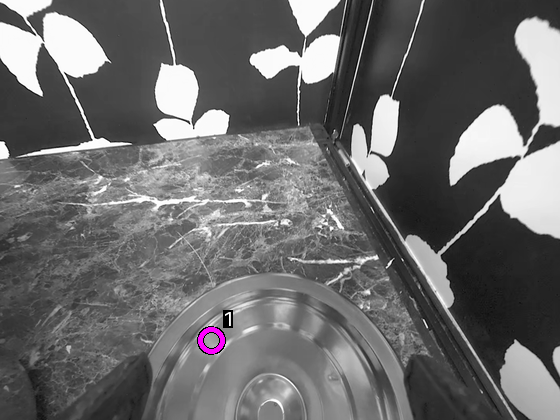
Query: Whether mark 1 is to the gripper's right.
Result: no
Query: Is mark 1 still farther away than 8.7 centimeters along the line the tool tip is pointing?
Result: yes
